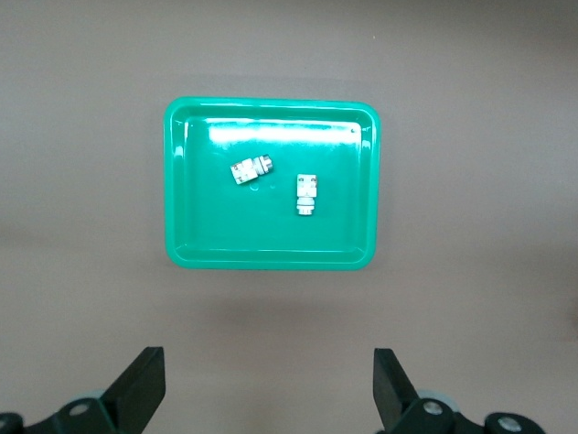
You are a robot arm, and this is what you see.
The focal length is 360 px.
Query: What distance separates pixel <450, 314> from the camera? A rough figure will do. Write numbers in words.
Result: Six hundred thirteen millimetres.
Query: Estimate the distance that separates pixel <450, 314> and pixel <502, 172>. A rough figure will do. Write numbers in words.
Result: Two hundred fifty-eight millimetres.
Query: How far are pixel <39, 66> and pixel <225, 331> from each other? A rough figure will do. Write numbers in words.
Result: Five hundred eleven millimetres.
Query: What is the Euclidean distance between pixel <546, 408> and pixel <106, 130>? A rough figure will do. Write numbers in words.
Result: Nine hundred ten millimetres.
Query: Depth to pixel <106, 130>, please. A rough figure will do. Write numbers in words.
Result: Five hundred sixty-two millimetres.
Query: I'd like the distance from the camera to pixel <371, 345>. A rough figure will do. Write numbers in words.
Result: Six hundred fourteen millimetres.
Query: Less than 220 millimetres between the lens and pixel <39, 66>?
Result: No.
